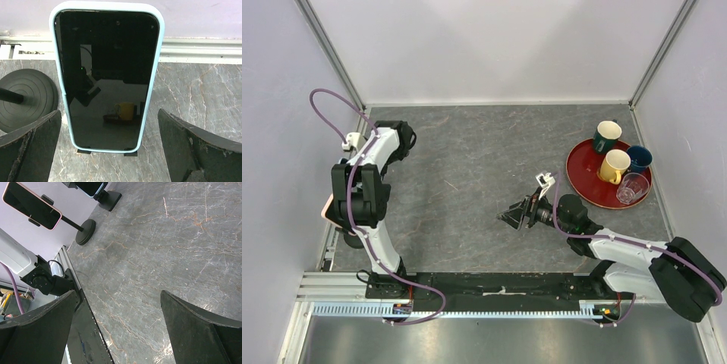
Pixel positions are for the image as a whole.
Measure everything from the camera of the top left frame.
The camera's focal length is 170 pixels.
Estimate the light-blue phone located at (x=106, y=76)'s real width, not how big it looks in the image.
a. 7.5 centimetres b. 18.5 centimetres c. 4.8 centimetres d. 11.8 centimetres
a. 7.5 centimetres
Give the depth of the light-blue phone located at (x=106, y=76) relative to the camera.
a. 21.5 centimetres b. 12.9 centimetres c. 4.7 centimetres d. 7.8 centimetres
b. 12.9 centimetres
